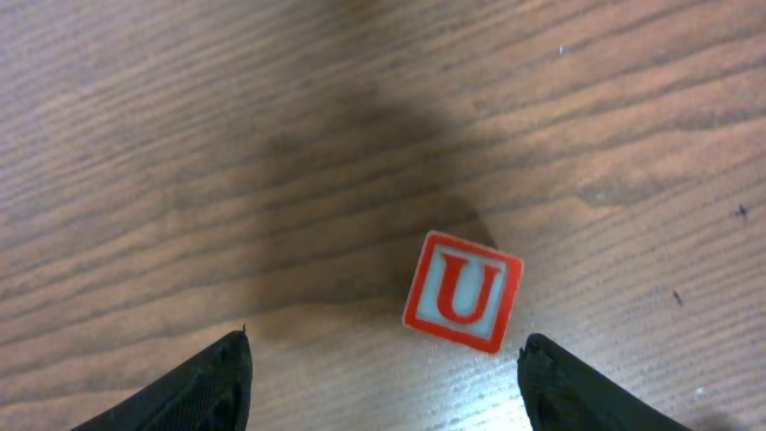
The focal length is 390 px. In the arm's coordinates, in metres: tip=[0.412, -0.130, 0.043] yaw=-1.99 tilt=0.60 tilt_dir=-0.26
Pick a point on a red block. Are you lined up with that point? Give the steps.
Red block: pixel (467, 281)
Where the gripper would land if it went straight down: (398, 323)
Offset right in the picture: about 0.023 m
Offset up in the picture: about 0.017 m
Picture right, in the arm's axes = (cos(yaw), sin(yaw)) = (cos(-1.99), sin(-1.99)) = (-0.407, -0.913)
Picture up, in the arm's axes = (-sin(yaw), cos(yaw)) = (0.913, -0.407)
Move = offset right * picture right + offset up * picture up = 0.023 * (-0.407, -0.913) + 0.017 * (0.913, -0.407) = (0.006, -0.028) m
Goal = tip + move = (0.412, -0.130) + (0.006, -0.028) = (0.418, -0.158) m
Length of the move = sqrt(0.006^2 + (-0.028)^2) = 0.029 m
Lined up (within 0.02 m)? 0.029 >= 0.02, so no
